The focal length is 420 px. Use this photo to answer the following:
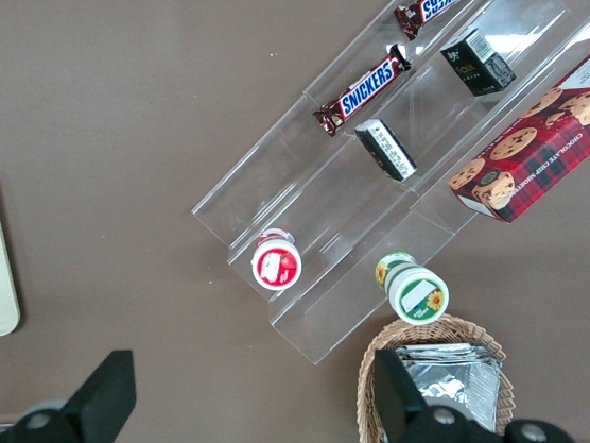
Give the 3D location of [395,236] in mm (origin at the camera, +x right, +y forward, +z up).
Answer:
(120, 508, -18)

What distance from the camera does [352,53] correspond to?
56.4 cm

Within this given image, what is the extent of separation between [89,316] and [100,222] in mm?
143

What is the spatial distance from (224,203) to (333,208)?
156mm

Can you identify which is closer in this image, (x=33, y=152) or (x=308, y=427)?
(x=33, y=152)

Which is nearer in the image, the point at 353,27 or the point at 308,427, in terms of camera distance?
the point at 353,27

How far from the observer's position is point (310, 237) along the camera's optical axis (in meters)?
0.613

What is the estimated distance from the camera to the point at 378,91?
50.5 centimetres

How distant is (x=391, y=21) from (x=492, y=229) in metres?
0.325

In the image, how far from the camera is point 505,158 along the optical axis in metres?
0.369

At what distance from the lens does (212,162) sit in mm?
584

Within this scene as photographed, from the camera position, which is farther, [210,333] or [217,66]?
[210,333]

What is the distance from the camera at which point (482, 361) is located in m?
0.583

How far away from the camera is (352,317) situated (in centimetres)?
54.2

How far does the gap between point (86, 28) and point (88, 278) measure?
0.343 m

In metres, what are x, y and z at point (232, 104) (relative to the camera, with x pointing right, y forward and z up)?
(-0.085, 0.570, 0.160)

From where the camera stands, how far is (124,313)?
621mm

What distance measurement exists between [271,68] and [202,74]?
0.306 ft

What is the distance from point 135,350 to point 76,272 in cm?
15.2

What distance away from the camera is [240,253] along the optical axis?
0.565 metres

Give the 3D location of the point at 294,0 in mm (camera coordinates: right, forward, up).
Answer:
(-1, 547, 291)
